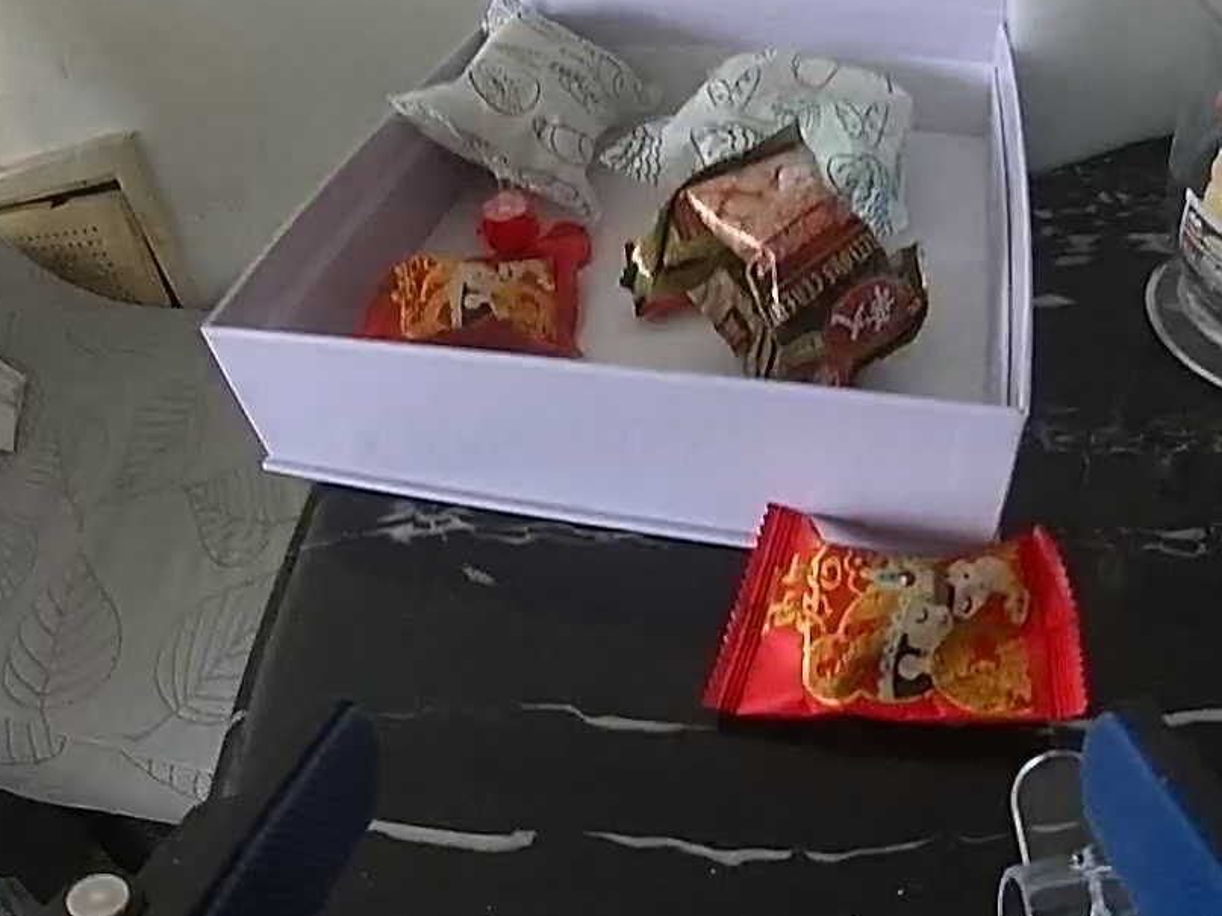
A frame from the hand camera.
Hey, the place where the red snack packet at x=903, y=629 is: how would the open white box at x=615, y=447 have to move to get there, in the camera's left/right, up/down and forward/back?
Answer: Right 6.8 cm, down 4.1 cm, back 2.4 cm
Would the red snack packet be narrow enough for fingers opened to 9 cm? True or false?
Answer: True
